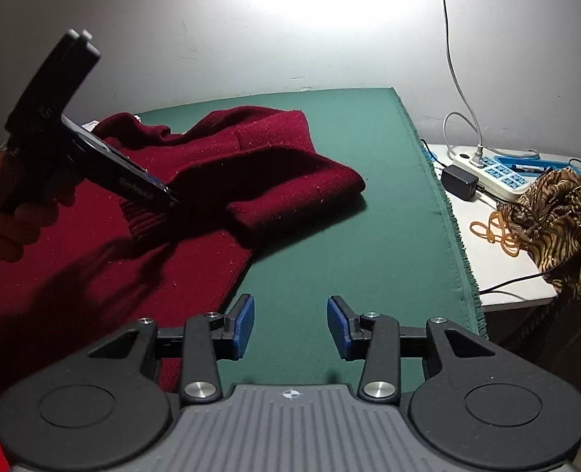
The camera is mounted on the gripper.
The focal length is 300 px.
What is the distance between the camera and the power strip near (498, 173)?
About 18.8 inches from the camera.
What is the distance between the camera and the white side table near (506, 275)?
About 13.7 inches from the camera.
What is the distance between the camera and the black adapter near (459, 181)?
About 18.9 inches from the camera.
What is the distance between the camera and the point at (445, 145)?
About 25.7 inches from the camera.
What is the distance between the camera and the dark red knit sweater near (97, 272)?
About 9.8 inches from the camera.
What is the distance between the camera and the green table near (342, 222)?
About 11.2 inches from the camera.
